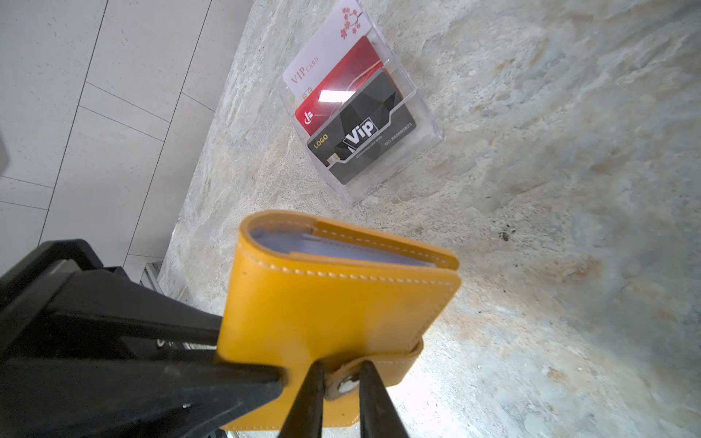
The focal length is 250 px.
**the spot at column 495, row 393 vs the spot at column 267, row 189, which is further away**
The spot at column 267, row 189

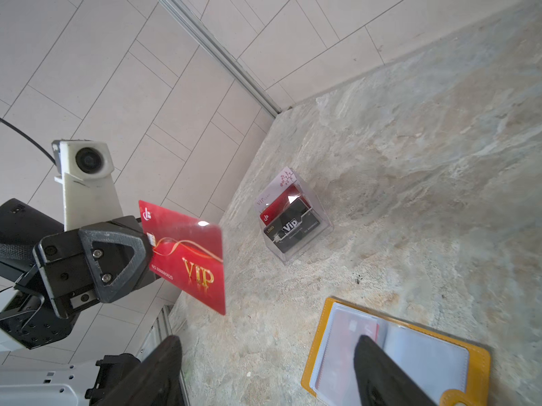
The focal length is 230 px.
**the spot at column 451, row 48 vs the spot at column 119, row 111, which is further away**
The spot at column 119, row 111

